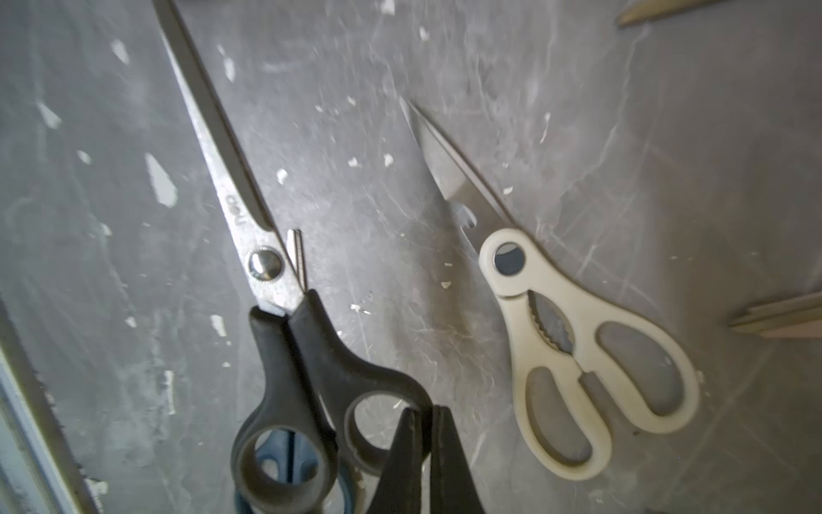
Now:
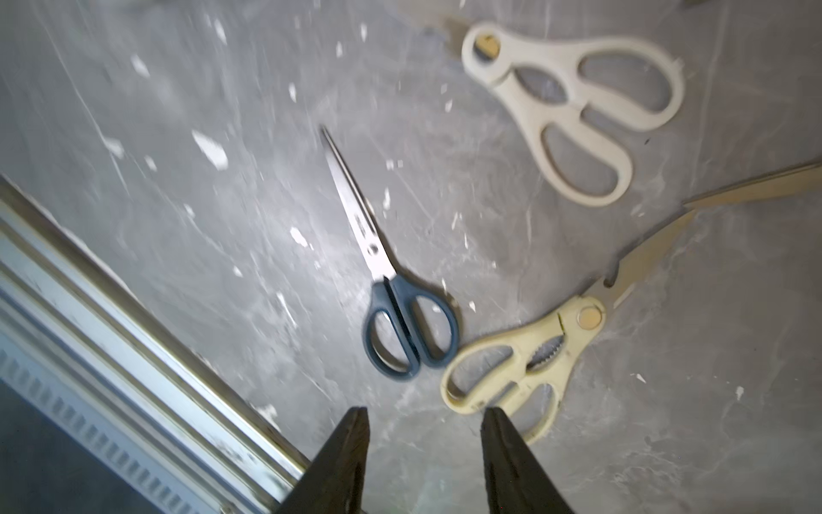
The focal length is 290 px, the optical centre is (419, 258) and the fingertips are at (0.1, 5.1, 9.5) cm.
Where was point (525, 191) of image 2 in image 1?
[489, 413]
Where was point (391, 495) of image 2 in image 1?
out of view
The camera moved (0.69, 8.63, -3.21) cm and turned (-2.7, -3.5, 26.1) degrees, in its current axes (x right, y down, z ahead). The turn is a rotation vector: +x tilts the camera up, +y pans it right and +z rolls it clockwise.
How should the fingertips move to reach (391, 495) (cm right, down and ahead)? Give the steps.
Match in image 1: out of view, so can't triangulate
Depth by eye: about 24.5 cm
Right of the camera: about -2.4 cm
Down from the camera: about 18.8 cm
From the fingertips = (right, down, depth) - fingertips = (-2.4, 18.8, 24.5) - (0.1, 5.1, 9.5) = (-2.5, 13.7, 15.0) cm
If I closed now, would that point be between the fingertips? no
